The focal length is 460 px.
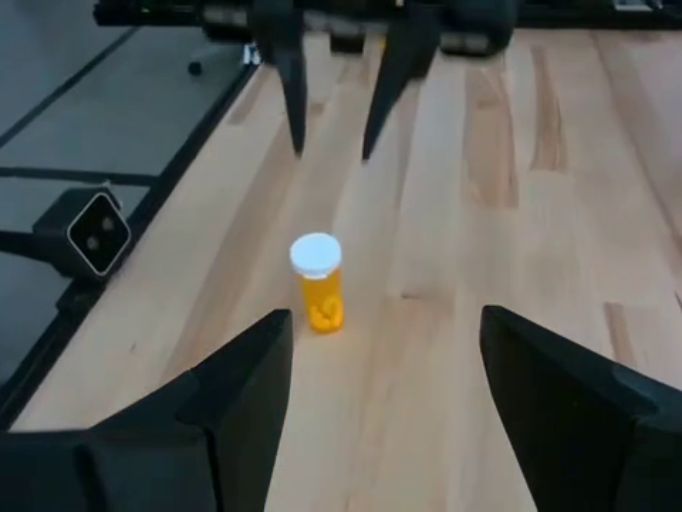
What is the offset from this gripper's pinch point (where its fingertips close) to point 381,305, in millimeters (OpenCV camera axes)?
(12, 12, 176)

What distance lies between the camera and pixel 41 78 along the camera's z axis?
7.849 feet

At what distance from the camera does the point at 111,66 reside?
2.438 meters

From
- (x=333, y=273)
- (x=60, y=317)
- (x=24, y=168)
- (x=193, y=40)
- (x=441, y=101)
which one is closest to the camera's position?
(x=333, y=273)

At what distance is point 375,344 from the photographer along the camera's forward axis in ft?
0.875

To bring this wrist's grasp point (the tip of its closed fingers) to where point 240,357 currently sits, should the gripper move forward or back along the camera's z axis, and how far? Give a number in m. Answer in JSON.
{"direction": "back", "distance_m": 0.029}

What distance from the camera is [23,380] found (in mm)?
267

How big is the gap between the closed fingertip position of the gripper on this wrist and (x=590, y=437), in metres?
0.049

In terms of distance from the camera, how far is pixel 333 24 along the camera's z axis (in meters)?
0.267

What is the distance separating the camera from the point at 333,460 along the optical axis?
22.5 cm

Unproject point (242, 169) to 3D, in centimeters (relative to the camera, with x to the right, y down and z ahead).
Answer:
(-8.3, -7.2, 39.3)

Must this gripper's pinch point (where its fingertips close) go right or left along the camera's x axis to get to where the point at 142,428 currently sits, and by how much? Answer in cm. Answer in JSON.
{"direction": "left", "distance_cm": 3.8}

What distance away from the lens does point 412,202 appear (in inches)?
13.67

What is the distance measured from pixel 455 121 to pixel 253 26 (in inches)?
8.76

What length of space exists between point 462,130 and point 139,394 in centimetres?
32.5

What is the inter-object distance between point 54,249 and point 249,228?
0.123 m

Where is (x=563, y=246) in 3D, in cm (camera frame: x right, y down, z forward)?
(14.8, -0.6, 30.5)

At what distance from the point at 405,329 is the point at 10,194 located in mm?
1949

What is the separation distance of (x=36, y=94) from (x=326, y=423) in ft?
8.772

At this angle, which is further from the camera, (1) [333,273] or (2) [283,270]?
(2) [283,270]

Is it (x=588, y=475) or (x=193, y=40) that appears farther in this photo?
(x=193, y=40)

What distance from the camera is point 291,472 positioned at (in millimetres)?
223

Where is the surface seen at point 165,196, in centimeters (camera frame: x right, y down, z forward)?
(-14.1, -4.7, 37.5)

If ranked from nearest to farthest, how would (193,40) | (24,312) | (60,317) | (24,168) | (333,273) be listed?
(333,273), (60,317), (24,312), (24,168), (193,40)

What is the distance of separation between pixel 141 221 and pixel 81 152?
181.9 cm

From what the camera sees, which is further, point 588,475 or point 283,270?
point 283,270

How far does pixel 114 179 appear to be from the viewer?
173.3 cm
